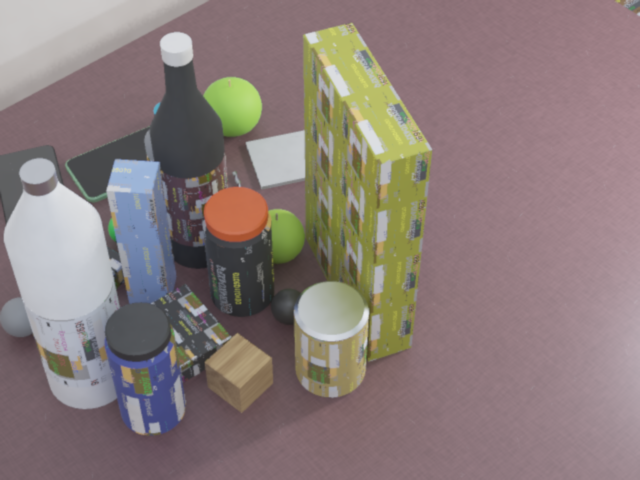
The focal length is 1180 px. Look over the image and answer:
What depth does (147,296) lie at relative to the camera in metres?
1.29

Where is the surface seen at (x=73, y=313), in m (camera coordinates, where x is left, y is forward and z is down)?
(0.230, 1.096, 0.069)

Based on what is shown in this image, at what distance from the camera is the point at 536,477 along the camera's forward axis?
1168mm

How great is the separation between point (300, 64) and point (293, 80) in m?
0.03

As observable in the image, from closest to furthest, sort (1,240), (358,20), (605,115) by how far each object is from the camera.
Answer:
(1,240) < (605,115) < (358,20)

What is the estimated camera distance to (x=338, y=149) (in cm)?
113.3

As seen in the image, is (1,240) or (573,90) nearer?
(1,240)

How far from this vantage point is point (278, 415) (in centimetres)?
121.4

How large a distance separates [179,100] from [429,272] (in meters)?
0.36

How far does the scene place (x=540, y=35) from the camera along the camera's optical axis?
1.60 m

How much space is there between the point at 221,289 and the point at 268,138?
0.28 metres

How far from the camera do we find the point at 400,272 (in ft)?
3.80

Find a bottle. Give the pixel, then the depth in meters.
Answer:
[64,284], 1.062 meters

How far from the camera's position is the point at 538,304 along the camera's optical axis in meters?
1.31

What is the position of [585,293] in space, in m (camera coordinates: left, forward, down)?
(-0.298, 1.317, 0.060)

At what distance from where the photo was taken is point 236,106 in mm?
1427

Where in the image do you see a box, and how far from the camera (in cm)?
[364, 183], 108.3 cm

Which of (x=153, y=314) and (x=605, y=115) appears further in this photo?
(x=605, y=115)

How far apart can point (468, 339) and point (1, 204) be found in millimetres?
576
